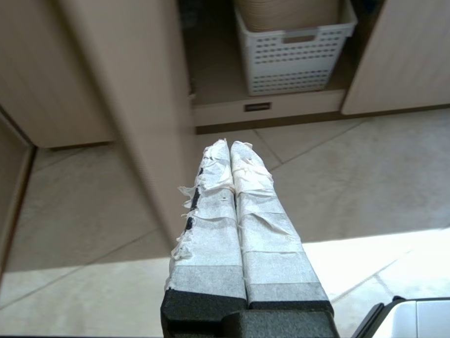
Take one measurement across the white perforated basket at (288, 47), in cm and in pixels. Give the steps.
Physical size ≈ 24.1 cm
Endpoints: (242, 55), (346, 38)
Size in the image = √((346 - 242)² + (55 - 38)²) = 105 px
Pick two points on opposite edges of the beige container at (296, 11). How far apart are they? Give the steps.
Physical size ≈ 23.9 cm
Endpoints: (239, 11), (338, 11)
Size in the image = 338 - 239 = 99 px
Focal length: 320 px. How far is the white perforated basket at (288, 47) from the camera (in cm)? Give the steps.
Depth = focal length · physical size / size in the image = 320 · 24.1 / 105 = 73.4 cm
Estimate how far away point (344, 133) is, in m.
0.886
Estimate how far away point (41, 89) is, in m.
0.713
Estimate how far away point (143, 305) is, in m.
0.686
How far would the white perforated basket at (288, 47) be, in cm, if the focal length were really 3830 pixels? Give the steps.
Depth = focal length · physical size / size in the image = 3830 · 24.1 / 105 = 879.1 cm
